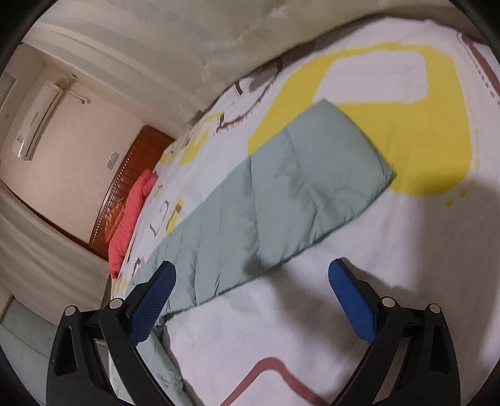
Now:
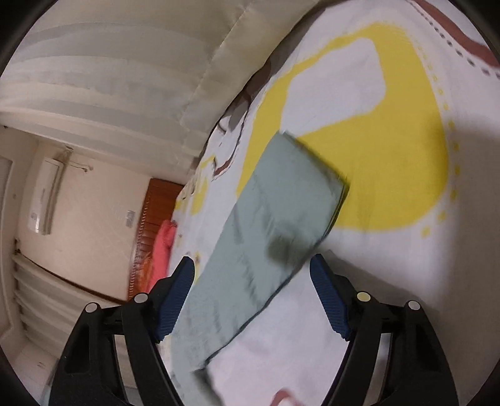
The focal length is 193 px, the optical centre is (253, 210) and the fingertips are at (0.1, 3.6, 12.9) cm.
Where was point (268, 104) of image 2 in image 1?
[304, 73]
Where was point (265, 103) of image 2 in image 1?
[301, 73]
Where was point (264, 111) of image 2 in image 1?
[298, 79]
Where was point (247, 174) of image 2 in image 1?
[268, 131]
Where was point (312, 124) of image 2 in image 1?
[352, 98]
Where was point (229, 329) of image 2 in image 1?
[210, 288]
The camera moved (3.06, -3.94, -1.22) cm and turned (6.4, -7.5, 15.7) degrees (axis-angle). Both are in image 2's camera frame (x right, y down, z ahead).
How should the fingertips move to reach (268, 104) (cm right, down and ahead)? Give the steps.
In image 1: (304, 73)
Lens distortion: significant, but it mostly cancels in the depth
Without the rotation = (304, 73) rotated by (-6.4, 7.5, -15.7) degrees = (292, 88)
Shift in x = 292 - 268 = 24 px
Pixels from centre = 292 - 253 = 39 px
Depth = (focal length * move right - pixels from centre * move ahead) / shift = (193 * 3.06 - 39 * (-1.22)) / 24 = (590.58 - (-47.58)) / 24 = 638.16 / 24 = 26.6 cm
Right of the camera: about 2.3 cm
Down from the camera: about -16.4 cm
From the fingertips = (right, down, depth) - fingertips = (2.3, -16.4, 26.6) - (0.1, 3.6, 12.9) = (2.2, -20.0, 13.7) cm
If I closed now, would that point be between the fingertips? no
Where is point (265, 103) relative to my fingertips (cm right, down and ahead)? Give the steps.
In image 1: (301, 73)
Lens distortion: significant, but it mostly cancels in the depth
Without the rotation = (301, 73) rotated by (-6.4, 7.5, -15.7) degrees = (289, 89)
Shift in x = 289 - 265 = 24 px
Pixels from centre = 289 - 253 = 36 px
Depth = (focal length * move right - pixels from centre * move ahead) / shift = (193 * 3.06 - 36 * (-1.22)) / 24 = (590.58 - (-43.92)) / 24 = 634.5 / 24 = 26.4 cm
Right of the camera: about 1.9 cm
Down from the camera: about -16.3 cm
From the fingertips = (right, down, depth) - fingertips = (1.9, -16.3, 26.4) - (0.1, 3.6, 12.9) = (1.8, -19.9, 13.5) cm
If I closed now, would that point be between the fingertips? no
